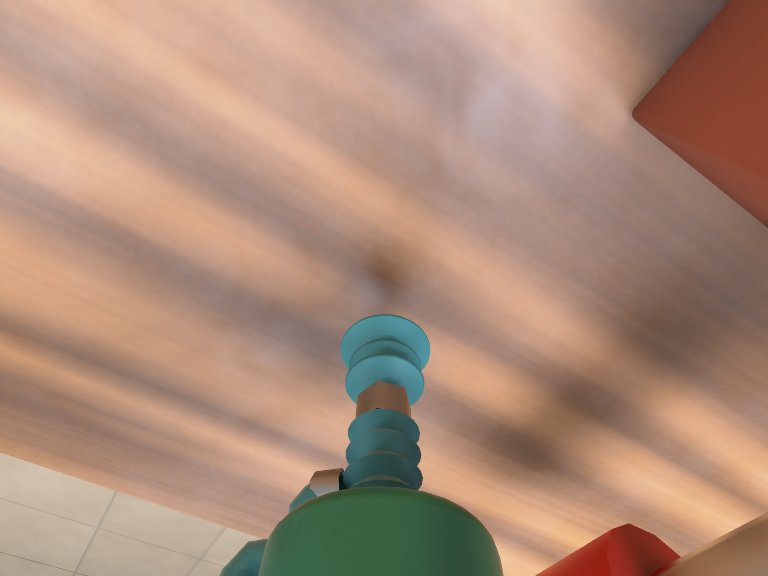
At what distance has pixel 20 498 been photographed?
5.164 ft

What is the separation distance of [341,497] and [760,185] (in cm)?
8.9

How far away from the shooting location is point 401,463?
3.38 inches

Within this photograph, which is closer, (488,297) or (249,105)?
(249,105)

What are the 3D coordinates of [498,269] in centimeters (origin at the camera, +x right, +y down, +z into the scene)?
(3.5, -0.6, 13.7)

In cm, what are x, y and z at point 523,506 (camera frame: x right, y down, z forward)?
(6.3, 9.9, 20.2)

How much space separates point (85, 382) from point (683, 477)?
0.244 meters

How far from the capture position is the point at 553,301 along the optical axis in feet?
0.469

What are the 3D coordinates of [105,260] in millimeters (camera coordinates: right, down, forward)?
(-86, -8, 137)

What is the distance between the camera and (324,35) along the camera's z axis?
0.342 ft

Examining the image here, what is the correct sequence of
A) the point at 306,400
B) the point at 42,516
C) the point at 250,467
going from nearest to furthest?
the point at 306,400, the point at 250,467, the point at 42,516

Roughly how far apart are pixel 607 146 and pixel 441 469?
14.0 centimetres

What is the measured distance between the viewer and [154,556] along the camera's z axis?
1.771 metres

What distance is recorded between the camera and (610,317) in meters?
0.146

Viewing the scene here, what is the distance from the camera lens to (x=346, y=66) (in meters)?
0.108

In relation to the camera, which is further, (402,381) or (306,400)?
(306,400)

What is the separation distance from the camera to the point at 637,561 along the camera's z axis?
122mm

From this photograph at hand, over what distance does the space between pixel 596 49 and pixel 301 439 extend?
16.3 centimetres

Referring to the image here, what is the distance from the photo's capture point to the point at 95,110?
11.4cm

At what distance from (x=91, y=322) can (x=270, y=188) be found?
0.269ft

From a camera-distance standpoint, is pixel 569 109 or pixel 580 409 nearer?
pixel 569 109

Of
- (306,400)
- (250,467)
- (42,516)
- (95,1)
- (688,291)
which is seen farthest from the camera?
(42,516)

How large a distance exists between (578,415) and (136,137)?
174 millimetres
